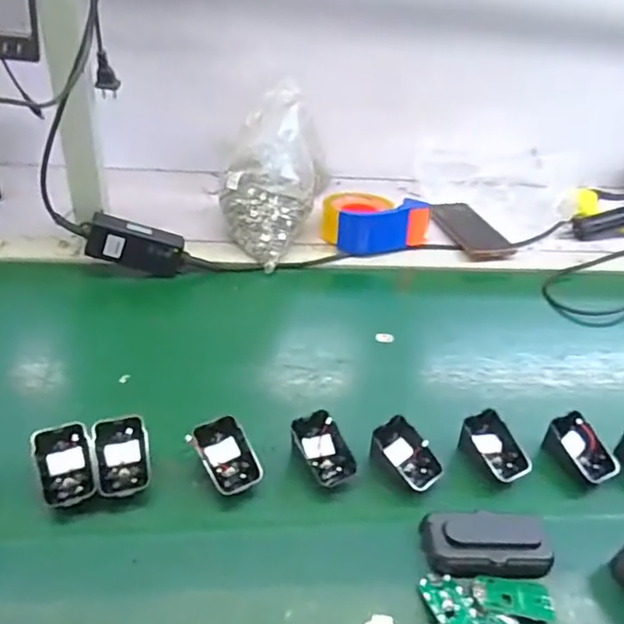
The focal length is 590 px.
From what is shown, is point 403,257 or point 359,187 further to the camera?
point 359,187

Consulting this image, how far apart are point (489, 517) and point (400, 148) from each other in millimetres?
797

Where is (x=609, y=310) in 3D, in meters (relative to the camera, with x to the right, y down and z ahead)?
(0.423, -0.002, 0.842)

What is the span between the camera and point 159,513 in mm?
513

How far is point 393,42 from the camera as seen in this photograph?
1.07 metres

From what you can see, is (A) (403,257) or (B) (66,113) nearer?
(B) (66,113)

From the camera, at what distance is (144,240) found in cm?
73.9

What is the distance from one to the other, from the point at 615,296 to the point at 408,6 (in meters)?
0.61

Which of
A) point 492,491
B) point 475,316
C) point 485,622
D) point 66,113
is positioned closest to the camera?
point 485,622

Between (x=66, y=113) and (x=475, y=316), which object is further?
(x=475, y=316)

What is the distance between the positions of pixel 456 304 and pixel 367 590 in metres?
0.48

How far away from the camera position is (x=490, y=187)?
105.3 centimetres

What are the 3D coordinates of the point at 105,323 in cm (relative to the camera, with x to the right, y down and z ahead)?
(-27.9, 1.5, 80.2)

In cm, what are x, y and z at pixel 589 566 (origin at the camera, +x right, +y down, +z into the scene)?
(23.6, 21.7, 50.5)

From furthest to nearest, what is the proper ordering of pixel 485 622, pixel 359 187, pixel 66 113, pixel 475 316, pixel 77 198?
pixel 359 187 → pixel 475 316 → pixel 77 198 → pixel 66 113 → pixel 485 622

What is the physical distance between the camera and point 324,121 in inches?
43.20

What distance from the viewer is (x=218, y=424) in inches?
21.31

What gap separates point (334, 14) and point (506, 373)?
69.5cm

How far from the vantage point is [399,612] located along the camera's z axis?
1.491ft

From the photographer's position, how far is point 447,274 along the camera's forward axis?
0.87 meters

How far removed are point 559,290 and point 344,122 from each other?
506 millimetres

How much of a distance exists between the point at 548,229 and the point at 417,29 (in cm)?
43.2

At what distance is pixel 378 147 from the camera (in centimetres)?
113.1
